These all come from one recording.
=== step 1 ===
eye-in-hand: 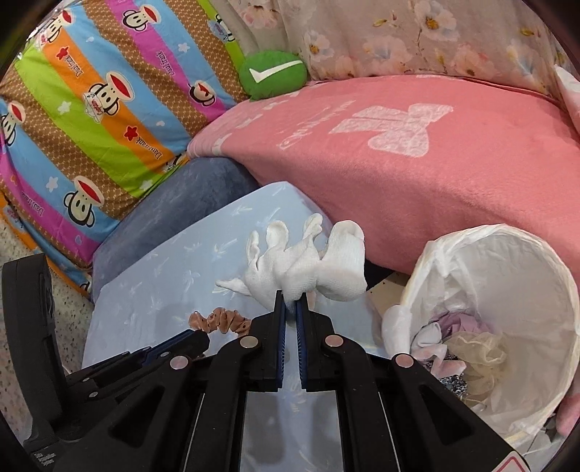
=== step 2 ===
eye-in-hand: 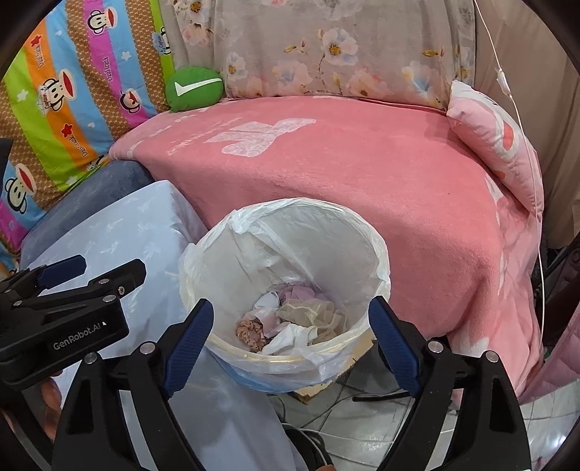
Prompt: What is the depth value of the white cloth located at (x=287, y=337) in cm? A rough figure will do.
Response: 34 cm

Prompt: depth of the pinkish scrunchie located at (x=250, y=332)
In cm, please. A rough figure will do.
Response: 38 cm

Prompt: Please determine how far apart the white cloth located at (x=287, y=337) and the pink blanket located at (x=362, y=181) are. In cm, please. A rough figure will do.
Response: 27 cm

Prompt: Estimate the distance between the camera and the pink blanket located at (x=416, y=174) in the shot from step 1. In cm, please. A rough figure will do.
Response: 27 cm

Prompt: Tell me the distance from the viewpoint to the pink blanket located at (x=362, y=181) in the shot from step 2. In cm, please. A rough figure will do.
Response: 32 cm

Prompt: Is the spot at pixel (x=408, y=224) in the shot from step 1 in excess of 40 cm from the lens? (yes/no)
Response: no

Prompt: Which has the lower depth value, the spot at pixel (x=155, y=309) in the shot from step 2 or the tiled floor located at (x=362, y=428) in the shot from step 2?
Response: the spot at pixel (x=155, y=309) in the shot from step 2

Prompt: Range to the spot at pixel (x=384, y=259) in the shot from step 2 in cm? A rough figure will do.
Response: 25 cm

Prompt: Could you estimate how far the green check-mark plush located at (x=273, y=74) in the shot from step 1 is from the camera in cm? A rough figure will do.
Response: 89 cm

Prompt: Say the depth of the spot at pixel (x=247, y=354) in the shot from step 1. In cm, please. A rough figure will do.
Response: 7 cm

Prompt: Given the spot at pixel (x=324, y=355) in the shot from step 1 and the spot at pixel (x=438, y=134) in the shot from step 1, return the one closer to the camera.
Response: the spot at pixel (x=324, y=355) in the shot from step 1

